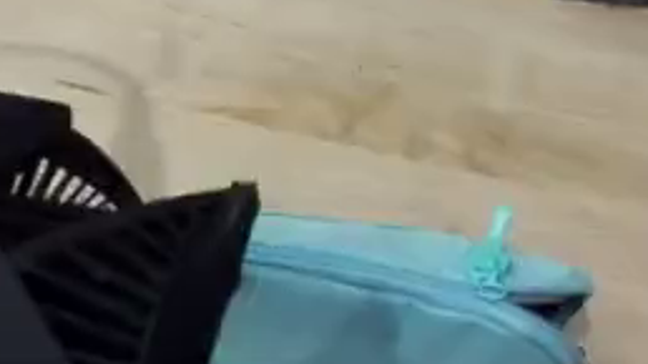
Of the surface at <531, 119> and the surface at <106, 192>, which is a longer way from the camera? -> Between the surface at <531, 119> and the surface at <106, 192>, the one lying at greater depth is the surface at <531, 119>.
Q: distance between the surface at <634, 18> and the surface at <239, 317> in cm? -> As the crow flies, the surface at <634, 18> to the surface at <239, 317> is 31.3cm.
please estimate depth for the surface at <423, 274>
Report lengths in cm. -> The range from the camera to the surface at <423, 274> is 39.3cm.
Which of these is closer to the viewer: the surface at <239, 317> or the surface at <634, 18>? -> In this photo, of the surface at <239, 317> and the surface at <634, 18>, the one closer to the camera is the surface at <239, 317>.
What's the z-distance of the surface at <224, 86> from the camera in cm? -> The surface at <224, 86> appears at a camera distance of 53.3cm.
What is the true 3D distance from the surface at <450, 272> to the surface at <423, 274> in cm? -> The distance separating the surface at <450, 272> and the surface at <423, 274> is roughly 1.3cm.
Estimate depth: the surface at <450, 272>. Report lengths in cm. -> In this image, the depth of the surface at <450, 272> is roughly 39.7cm.
